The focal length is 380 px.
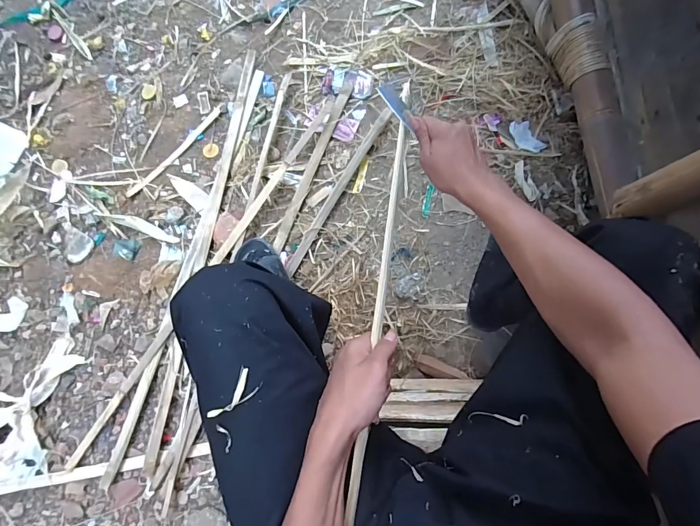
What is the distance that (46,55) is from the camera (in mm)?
962

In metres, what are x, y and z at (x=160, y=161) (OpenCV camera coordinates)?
(-0.458, -0.245, 0.928)

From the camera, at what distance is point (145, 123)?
0.936m

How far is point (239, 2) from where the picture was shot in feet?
3.185

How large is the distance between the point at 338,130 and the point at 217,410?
71.8 centimetres

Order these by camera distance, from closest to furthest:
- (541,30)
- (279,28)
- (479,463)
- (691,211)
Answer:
(479,463) < (691,211) < (541,30) < (279,28)

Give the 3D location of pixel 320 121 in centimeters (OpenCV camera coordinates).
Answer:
(-6.7, -32.9, 89.1)

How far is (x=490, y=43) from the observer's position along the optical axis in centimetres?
90.6

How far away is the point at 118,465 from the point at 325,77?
3.199 ft

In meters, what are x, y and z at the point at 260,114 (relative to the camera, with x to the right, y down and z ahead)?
(-0.214, -0.355, 0.915)

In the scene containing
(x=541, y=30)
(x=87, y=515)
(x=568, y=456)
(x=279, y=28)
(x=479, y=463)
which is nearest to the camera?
(x=568, y=456)

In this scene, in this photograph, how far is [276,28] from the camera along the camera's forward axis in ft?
3.108

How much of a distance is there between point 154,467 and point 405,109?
84.3cm

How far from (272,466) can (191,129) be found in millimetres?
832

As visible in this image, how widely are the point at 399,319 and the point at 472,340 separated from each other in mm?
160

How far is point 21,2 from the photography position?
990 mm

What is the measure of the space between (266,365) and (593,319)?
0.934ft

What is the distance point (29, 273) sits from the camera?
0.901 m

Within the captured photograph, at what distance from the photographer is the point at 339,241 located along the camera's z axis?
2.844 feet

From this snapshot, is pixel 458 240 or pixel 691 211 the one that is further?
pixel 458 240

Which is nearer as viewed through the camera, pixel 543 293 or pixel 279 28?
pixel 543 293

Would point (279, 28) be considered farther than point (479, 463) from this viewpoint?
Yes

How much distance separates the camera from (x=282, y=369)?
36.3 cm
